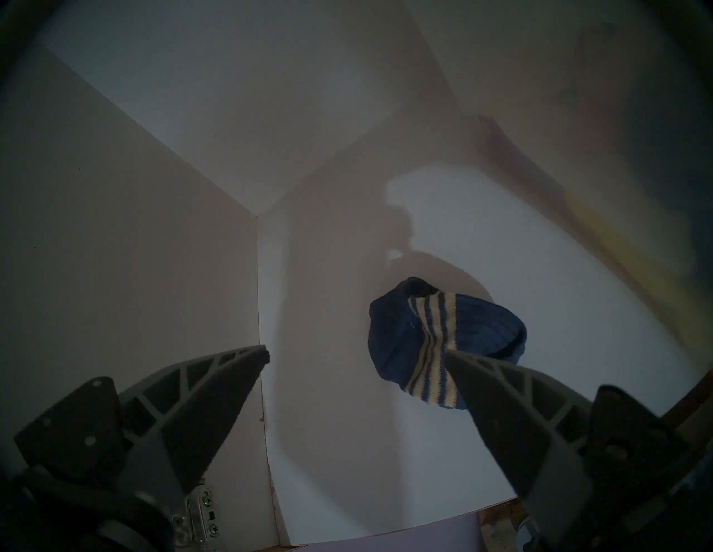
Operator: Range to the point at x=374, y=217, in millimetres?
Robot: 361 mm.
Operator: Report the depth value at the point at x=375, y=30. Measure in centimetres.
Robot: 34.5 cm.
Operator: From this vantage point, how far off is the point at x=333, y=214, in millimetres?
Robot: 414 mm.
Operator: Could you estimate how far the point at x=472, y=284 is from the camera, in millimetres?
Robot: 249 mm.
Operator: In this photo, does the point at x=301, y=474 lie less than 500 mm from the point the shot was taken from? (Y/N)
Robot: Y.
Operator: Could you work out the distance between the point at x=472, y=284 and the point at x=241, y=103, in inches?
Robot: 16.2 in.
